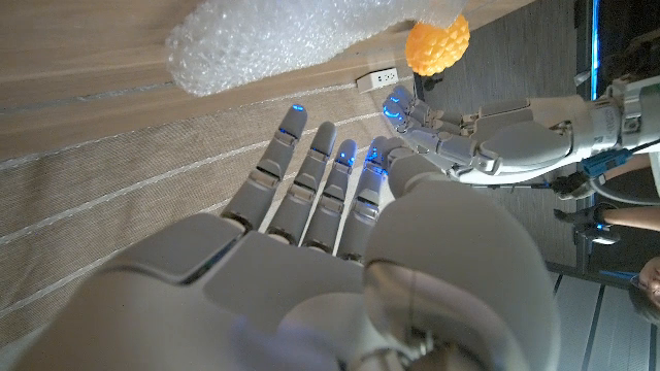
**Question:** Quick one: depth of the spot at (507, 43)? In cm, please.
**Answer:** 148.7cm or so.

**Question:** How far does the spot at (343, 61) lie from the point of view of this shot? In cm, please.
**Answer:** That's 50.5cm.

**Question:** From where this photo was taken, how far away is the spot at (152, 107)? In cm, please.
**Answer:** Somewhere near 37.3cm.

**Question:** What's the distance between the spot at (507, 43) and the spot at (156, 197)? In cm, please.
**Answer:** Roughly 202.7cm.

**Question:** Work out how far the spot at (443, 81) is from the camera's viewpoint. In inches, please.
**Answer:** It's roughly 74.1in from the lens.

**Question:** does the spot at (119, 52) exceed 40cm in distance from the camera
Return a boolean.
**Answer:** false

